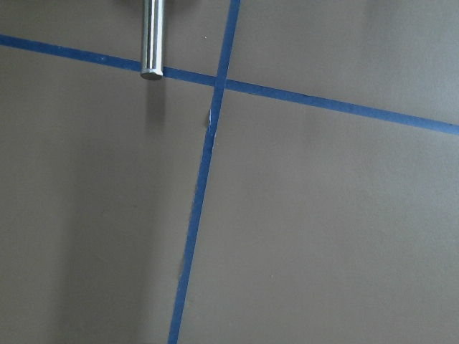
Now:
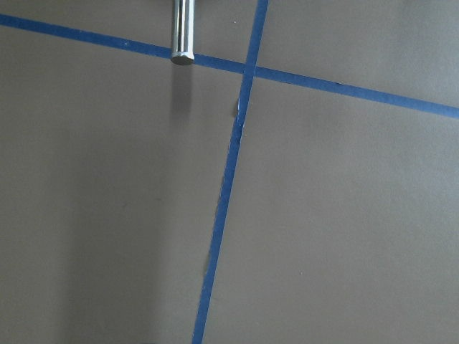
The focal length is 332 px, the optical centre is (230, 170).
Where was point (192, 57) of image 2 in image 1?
[160, 73]
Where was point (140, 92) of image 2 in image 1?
[117, 105]
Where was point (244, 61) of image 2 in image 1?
[215, 74]
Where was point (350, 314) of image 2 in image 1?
[319, 315]
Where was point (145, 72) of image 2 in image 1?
[121, 86]
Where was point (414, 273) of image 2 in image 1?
[380, 275]
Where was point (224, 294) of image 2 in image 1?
[198, 296]
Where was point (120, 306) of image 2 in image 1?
[98, 307]
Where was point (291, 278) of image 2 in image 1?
[262, 280]
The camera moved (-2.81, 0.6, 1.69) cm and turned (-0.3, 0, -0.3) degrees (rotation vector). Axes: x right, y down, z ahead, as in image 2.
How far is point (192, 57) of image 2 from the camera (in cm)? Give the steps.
Match in image 1: (160, 73)
Lens distortion: small
Without the rotation = (160, 73) rotated by (0.3, 0, 0.3) degrees = (160, 71)
Parallax in x = 160 − 192 = -32 px
Pixels from centre = 160 − 230 = -70 px
Depth = (focal length × move right − pixels from centre × move ahead) ÷ parallax = (332 × (-2.81) − (-70) × 1.69) ÷ (-32) = (-932.92 − (-118.3)) ÷ (-32) = -814.62 ÷ (-32) = 25.5 cm
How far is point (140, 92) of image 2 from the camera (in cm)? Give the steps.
Match in image 1: (117, 105)
Lens distortion: small
Without the rotation = (117, 105) rotated by (0.3, 0, 0.3) degrees = (117, 103)
Parallax in x = 117 − 140 = -23 px
Pixels from centre = 117 − 230 = -113 px
Depth = (focal length × move right − pixels from centre × move ahead) ÷ parallax = (332 × (-2.81) − (-113) × 1.69) ÷ (-23) = (-932.92 − (-190.97)) ÷ (-23) = -741.95 ÷ (-23) = 32.3 cm
